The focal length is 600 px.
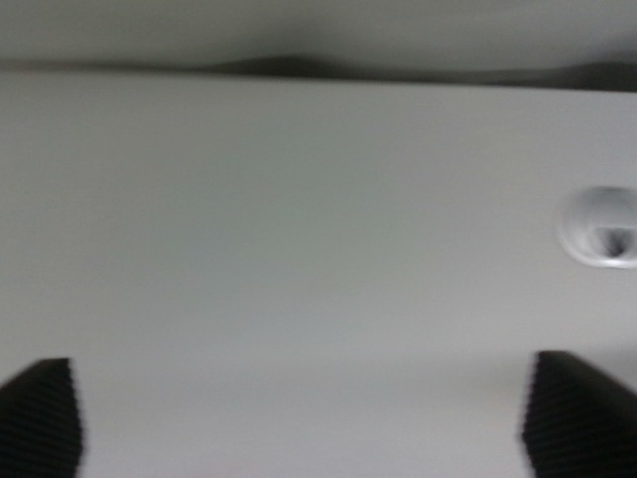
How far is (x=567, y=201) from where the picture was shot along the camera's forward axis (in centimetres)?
39.8

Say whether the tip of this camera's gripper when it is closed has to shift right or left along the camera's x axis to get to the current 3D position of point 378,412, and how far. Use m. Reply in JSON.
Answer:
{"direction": "right", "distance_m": 0.034}

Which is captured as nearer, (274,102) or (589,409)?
(589,409)

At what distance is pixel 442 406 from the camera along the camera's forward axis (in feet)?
1.104

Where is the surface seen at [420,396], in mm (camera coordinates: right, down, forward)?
(56, 87, 337)

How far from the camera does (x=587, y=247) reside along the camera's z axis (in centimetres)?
38.8

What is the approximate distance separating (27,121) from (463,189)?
0.276m

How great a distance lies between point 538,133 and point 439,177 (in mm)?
78

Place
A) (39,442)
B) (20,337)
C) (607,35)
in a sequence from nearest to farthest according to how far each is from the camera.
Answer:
(39,442), (20,337), (607,35)

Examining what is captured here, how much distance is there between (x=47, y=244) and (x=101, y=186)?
0.153 ft

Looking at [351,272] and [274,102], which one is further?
[274,102]

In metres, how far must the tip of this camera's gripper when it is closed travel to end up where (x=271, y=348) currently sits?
0.217

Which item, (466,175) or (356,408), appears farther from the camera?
(466,175)

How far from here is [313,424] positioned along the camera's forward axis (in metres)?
0.322

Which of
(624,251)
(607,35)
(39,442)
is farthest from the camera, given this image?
(607,35)

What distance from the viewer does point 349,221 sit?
0.369 m

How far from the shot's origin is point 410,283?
361 mm

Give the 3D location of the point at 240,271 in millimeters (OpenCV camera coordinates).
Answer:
(-45, 19, 346)

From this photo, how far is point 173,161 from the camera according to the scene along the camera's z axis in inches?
14.38

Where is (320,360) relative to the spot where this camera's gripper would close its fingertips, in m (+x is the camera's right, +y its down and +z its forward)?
(0.003, 0.035, 0.215)

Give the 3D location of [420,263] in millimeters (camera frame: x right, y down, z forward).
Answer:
(61, 15, 366)

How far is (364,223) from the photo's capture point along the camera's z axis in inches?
14.57

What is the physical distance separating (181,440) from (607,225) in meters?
0.290

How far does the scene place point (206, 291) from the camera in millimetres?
339

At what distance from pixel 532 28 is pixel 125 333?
0.336 m

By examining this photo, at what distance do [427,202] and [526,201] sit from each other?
0.064m

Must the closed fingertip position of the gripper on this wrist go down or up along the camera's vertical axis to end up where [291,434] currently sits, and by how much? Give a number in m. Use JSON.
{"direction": "down", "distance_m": 0.071}
